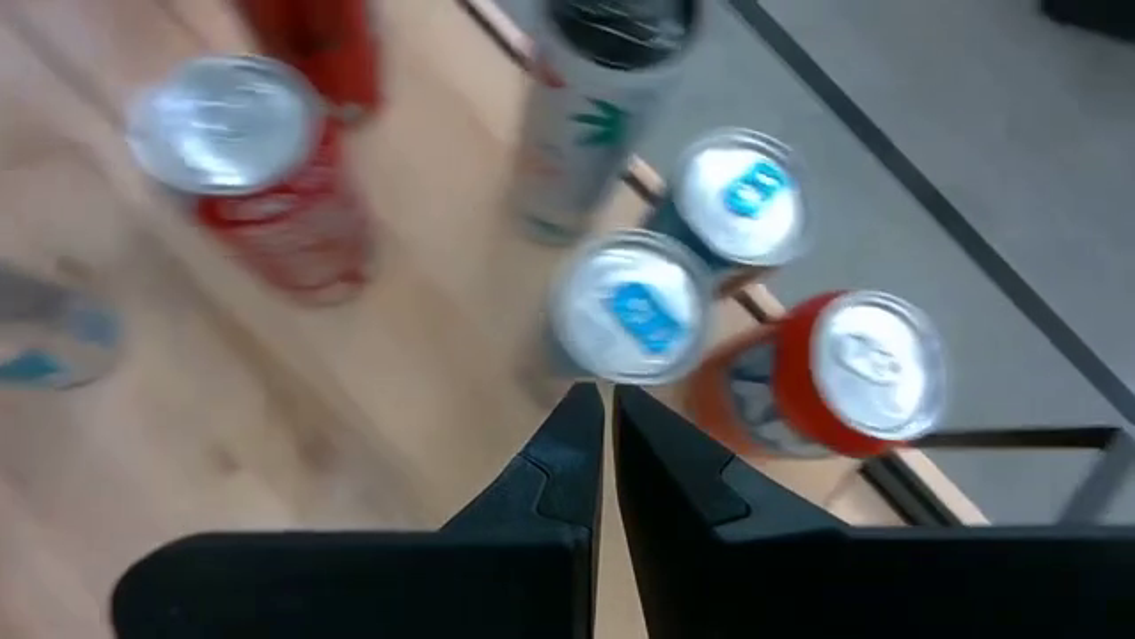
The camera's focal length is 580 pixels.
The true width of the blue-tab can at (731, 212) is 52mm.
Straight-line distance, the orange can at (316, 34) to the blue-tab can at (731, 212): 197mm.
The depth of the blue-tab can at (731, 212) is 199mm.
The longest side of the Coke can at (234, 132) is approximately 115mm.
